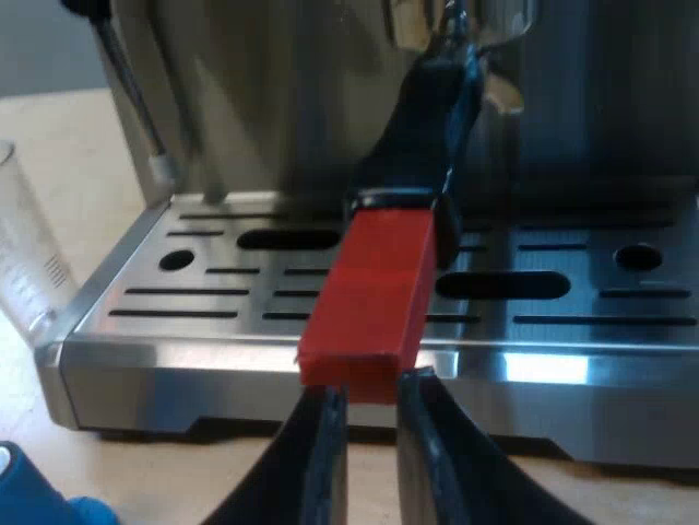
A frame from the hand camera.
[request] Which has the larger distance to the camera, the blue tamper at (33, 491) or the espresso machine at (218, 88)? Use a full sentence.
[reply] Between the blue tamper at (33, 491) and the espresso machine at (218, 88), the one lying at greater depth is the espresso machine.
[request] In this image, is the steam wand at (131, 98) over 0.8m away from the camera? True or false?
[reply] false
[request] How far would I have to move to get from the blue tamper at (33, 491) to the steam wand at (131, 98) in a straight line, in m? Use a full sentence.
[reply] The actual distance between the blue tamper at (33, 491) and the steam wand at (131, 98) is close to 0.199m.
[request] Guess how far the drip tray at (206, 300) is from the lens. Give it in m. Use a full sentence.
[reply] The scene depth at the drip tray at (206, 300) is 0.318m.
